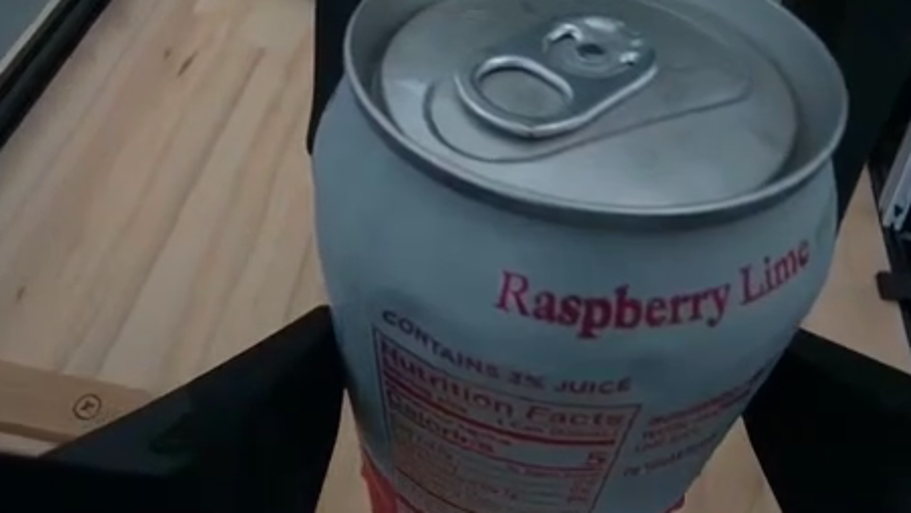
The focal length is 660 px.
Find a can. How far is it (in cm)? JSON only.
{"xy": [582, 124], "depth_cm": 6.5}
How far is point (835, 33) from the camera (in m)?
0.092
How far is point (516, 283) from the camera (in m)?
0.062
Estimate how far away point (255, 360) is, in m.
0.083
